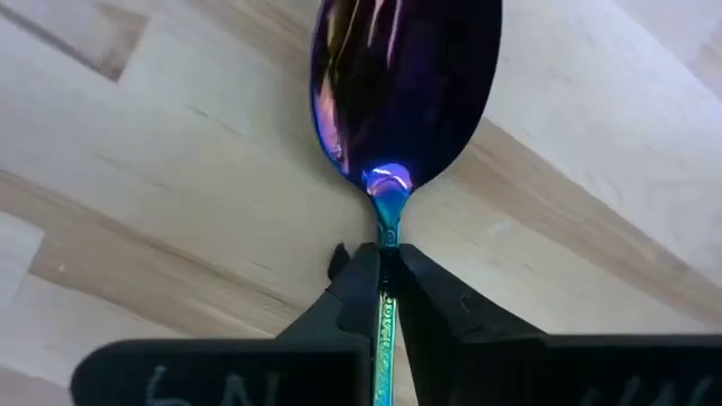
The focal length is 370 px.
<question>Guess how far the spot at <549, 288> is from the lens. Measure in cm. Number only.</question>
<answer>10.8</answer>
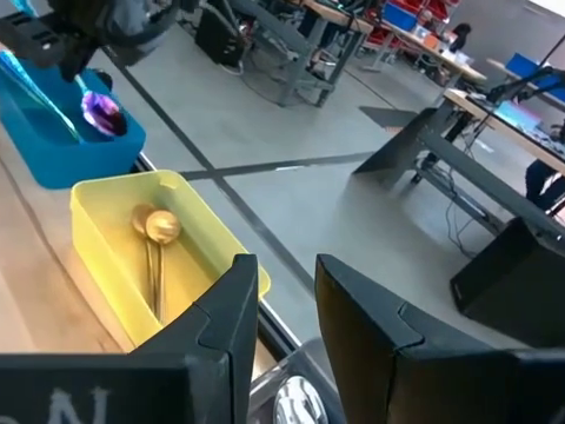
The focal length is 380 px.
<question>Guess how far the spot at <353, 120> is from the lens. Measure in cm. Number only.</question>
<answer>386.6</answer>
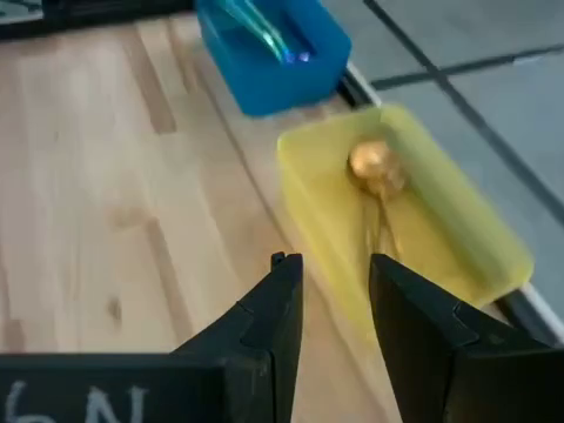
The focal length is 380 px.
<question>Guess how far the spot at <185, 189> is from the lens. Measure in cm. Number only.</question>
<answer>35.5</answer>
